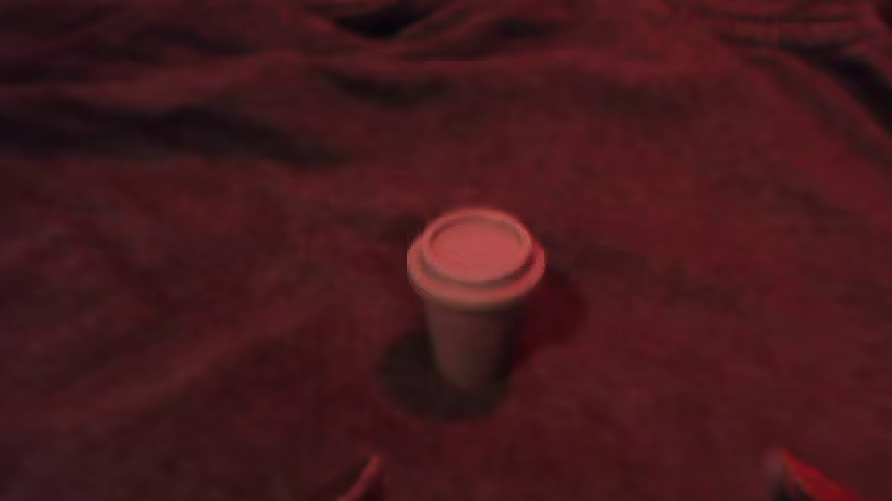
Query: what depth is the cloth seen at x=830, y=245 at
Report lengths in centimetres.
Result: ~29.2 cm.
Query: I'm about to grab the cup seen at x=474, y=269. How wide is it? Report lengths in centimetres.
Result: ~3.0 cm.
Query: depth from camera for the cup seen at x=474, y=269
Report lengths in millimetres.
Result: ~222 mm.
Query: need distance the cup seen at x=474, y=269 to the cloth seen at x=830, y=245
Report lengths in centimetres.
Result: ~13.2 cm.
